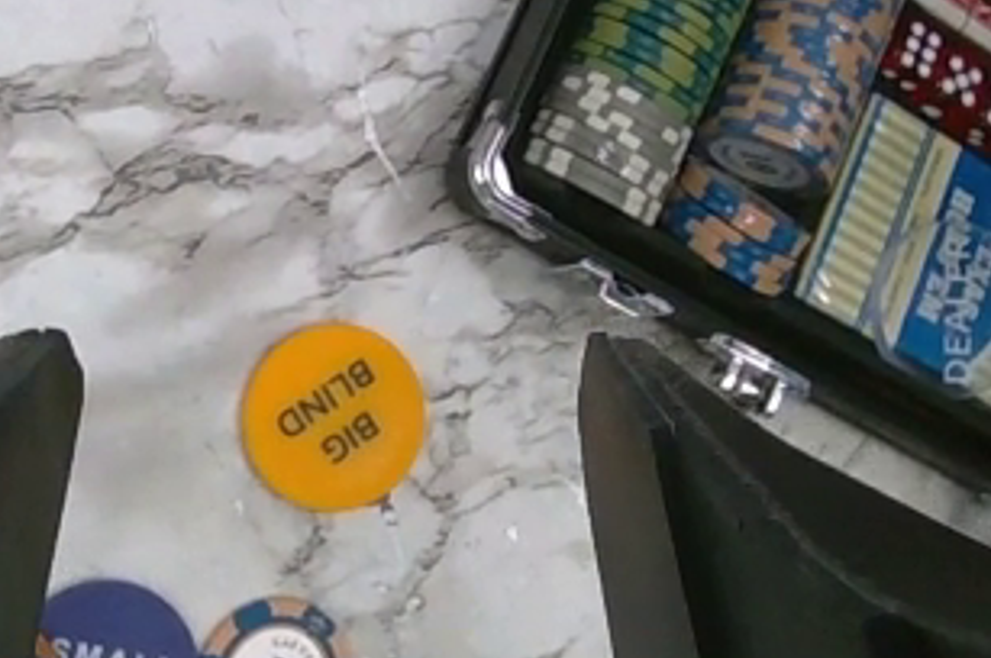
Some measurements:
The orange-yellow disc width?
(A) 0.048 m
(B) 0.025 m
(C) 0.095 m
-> (A)
